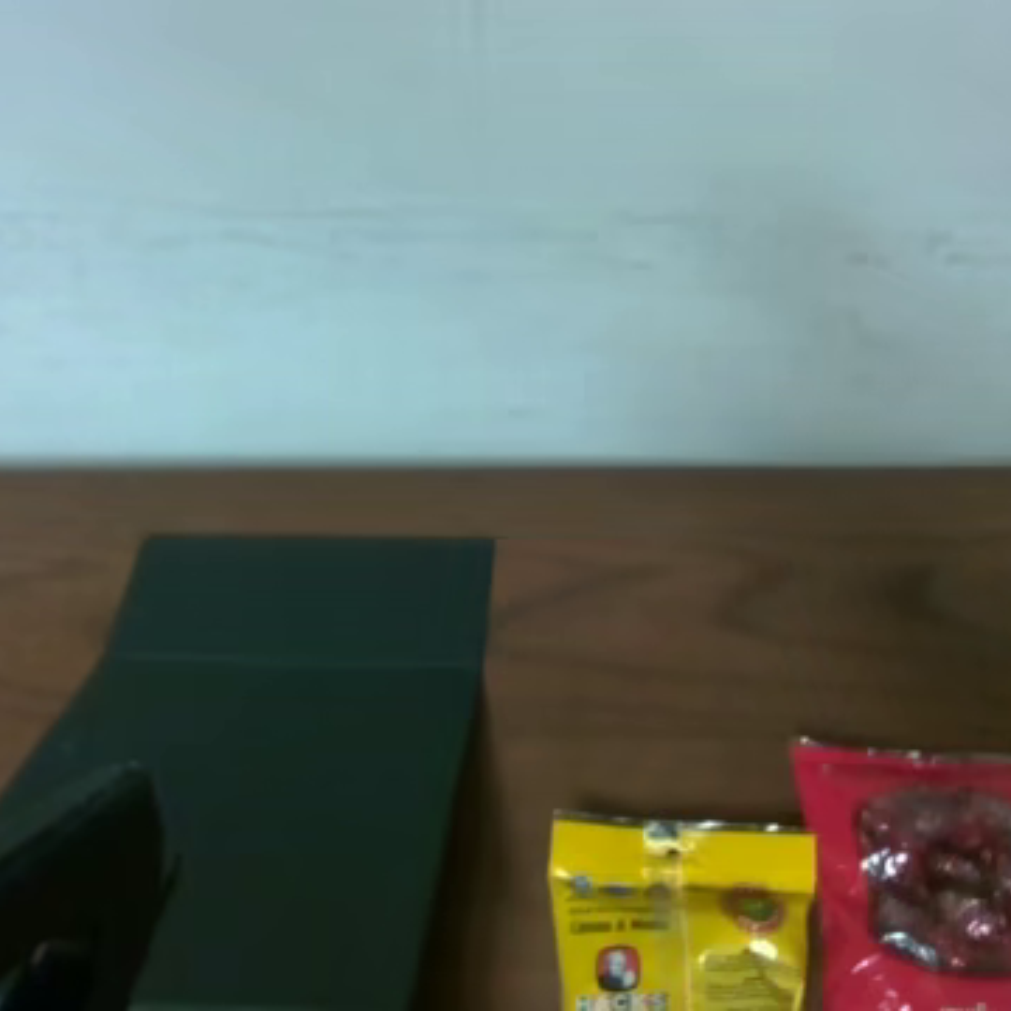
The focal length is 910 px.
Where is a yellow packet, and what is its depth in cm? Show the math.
Location: (675, 894)
Opposite edges: (554, 912), (807, 912)
Size in pixels = 807 - 554 = 253 px
True size ~ 10.6 cm
Distance = focal length * true size / size in pixels = 910 * 10.6 / 253 = 38.1 cm
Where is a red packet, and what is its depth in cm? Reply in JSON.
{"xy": [925, 818], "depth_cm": 38.9}
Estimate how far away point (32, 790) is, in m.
0.400
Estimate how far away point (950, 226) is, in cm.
42.9
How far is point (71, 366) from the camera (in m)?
0.510
